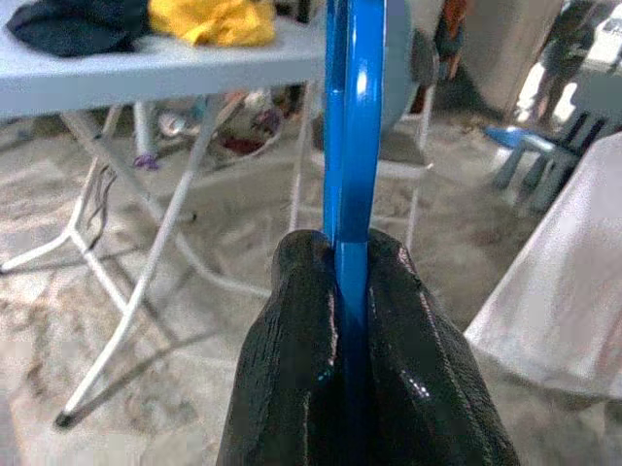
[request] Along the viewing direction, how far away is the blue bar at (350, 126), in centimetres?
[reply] 7
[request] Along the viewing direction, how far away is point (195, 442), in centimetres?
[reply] 82
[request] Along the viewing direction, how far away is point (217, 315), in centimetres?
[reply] 108
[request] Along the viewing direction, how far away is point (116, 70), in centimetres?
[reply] 46
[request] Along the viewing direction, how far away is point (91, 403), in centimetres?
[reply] 85
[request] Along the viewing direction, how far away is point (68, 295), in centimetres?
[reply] 106
